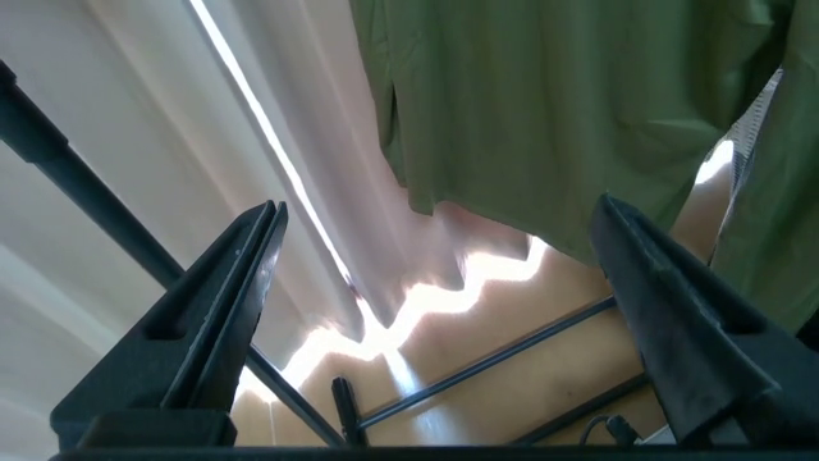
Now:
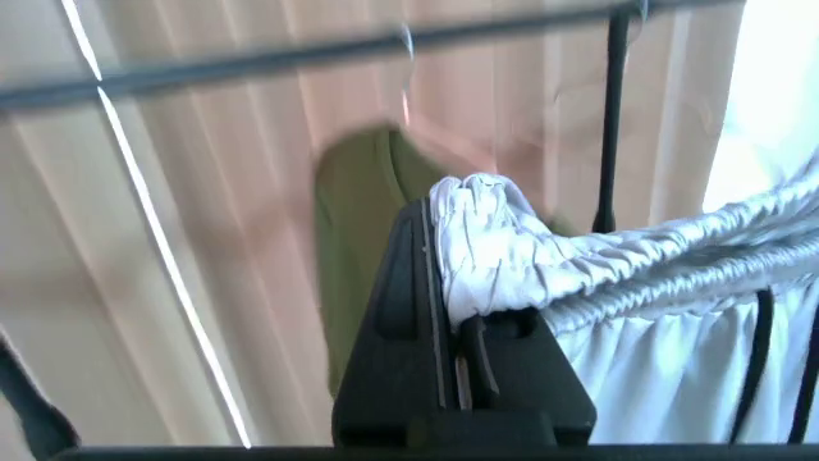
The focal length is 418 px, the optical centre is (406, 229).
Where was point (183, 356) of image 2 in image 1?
[204, 65]
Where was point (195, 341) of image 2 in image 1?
[213, 39]
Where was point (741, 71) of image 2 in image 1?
out of view
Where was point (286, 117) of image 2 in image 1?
out of view
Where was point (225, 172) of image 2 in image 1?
out of view
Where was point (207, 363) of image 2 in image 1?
[240, 77]
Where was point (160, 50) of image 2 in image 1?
out of view
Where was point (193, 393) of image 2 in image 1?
[232, 125]
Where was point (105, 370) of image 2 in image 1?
[108, 88]
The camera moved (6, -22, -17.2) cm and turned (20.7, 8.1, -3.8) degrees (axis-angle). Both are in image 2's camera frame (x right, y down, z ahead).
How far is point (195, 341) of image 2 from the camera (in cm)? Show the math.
Match in image 1: (213, 39)
Lens distortion: small
With the camera's turn undone = (213, 39) rotated by (-20.7, -8.1, 3.8) degrees = (167, 181)
Disparity in y = 181 - 341 = -160 px
Pixels from centre = 181 - 229 = -48 px
Depth = (focal length * move down - pixels from centre * move ahead) / disparity = (418 * (-22) - (-48) * (-17.2)) / (-160) = (-9196 - 825.6) / (-160) = -10021.6 / (-160) = 62.6 cm
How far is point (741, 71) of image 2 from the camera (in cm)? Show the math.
Match in image 1: out of view, so can't triangulate
Depth ~ 92.3 cm
